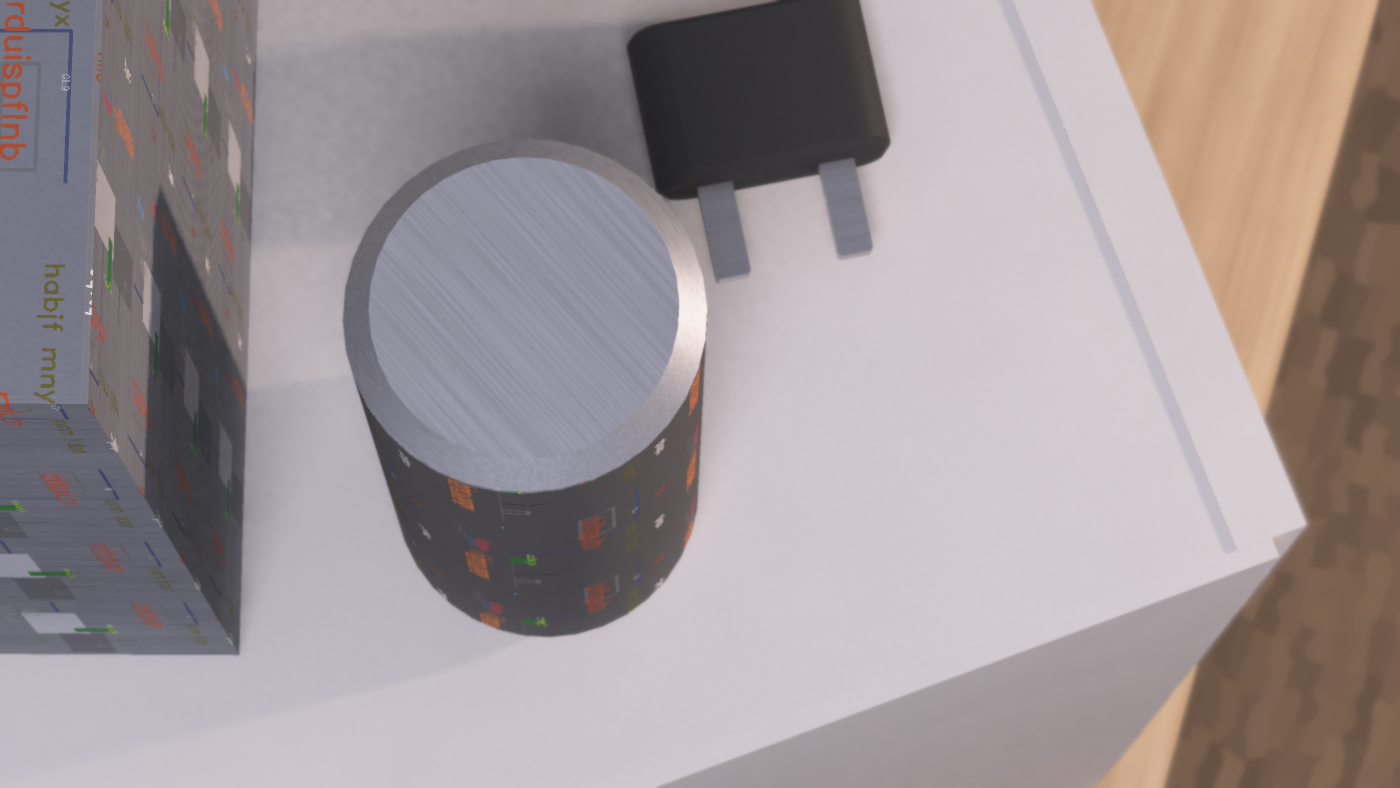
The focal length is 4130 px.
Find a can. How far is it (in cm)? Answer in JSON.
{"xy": [533, 381], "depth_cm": 59.5}
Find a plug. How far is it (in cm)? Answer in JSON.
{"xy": [761, 114], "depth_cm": 72.7}
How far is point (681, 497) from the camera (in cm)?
66.7
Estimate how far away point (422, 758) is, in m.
0.72
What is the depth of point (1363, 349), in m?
1.93
